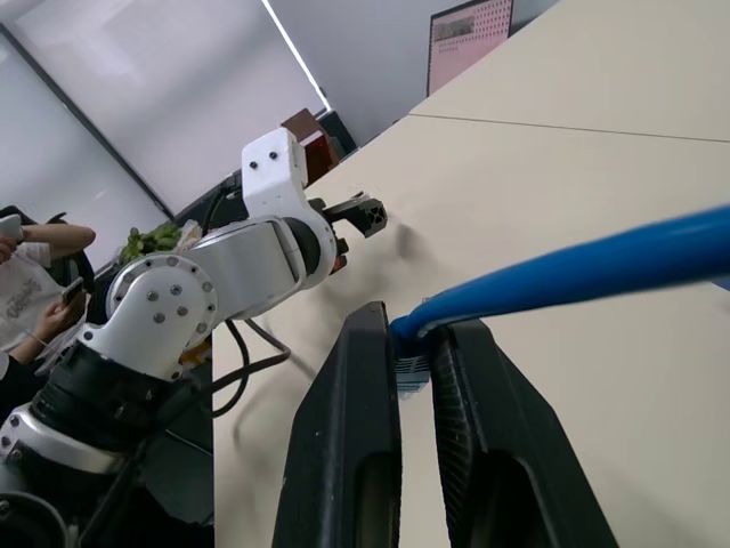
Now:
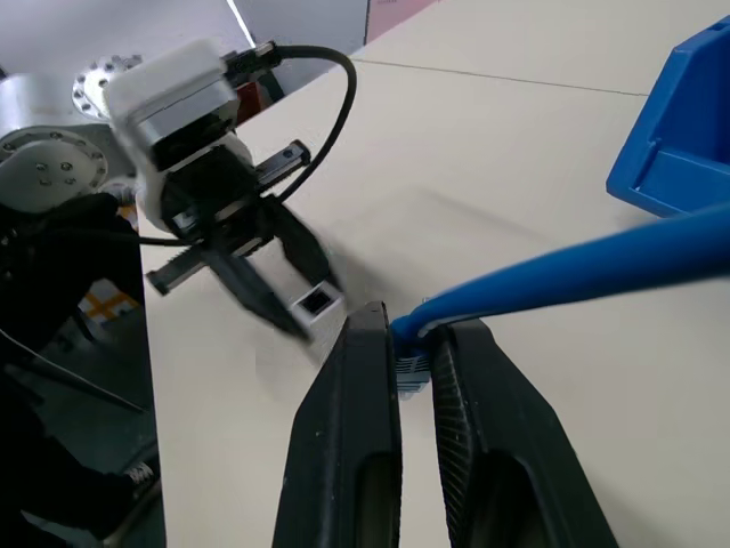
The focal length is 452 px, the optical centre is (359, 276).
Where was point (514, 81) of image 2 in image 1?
[587, 134]
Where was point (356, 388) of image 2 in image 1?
on the gripper
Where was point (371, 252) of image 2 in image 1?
hidden
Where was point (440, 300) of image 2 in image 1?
on the gripper
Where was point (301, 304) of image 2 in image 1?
hidden
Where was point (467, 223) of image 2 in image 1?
hidden
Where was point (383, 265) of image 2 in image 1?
hidden
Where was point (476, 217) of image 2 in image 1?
hidden
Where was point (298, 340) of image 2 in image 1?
hidden
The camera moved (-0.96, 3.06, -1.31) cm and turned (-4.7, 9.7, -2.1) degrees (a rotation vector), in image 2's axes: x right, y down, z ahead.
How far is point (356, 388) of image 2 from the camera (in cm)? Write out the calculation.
Same point in image 1: it moves with the camera, so can't triangulate
Depth by eye: about 6.6 cm
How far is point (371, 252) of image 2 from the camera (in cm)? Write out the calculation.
Same point in image 1: hidden, so can't triangulate
Depth by eye: about 29.9 cm
